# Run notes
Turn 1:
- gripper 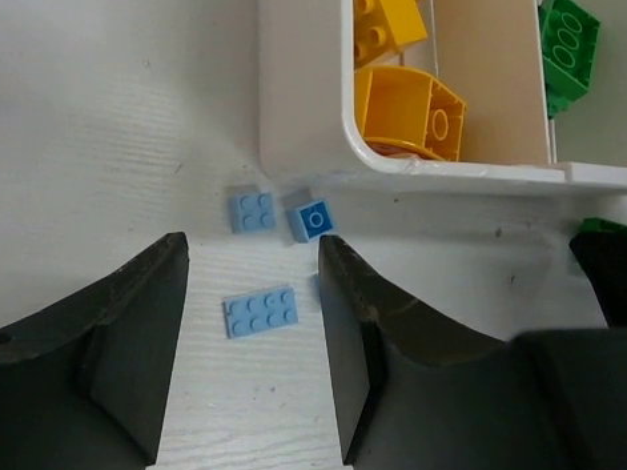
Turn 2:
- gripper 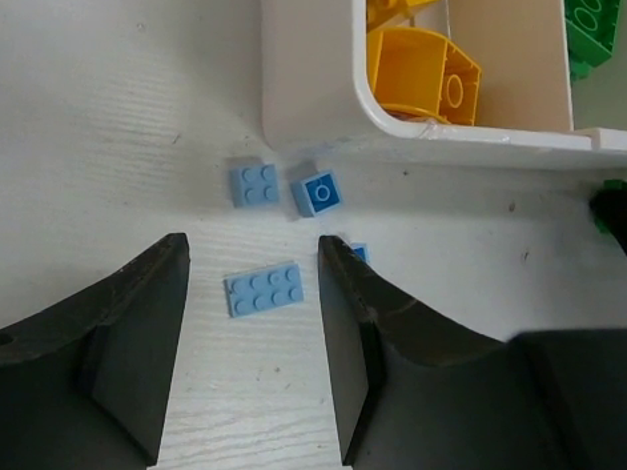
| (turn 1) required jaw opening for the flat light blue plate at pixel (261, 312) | 0.7 in |
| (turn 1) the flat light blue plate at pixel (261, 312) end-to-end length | 1.3 in |
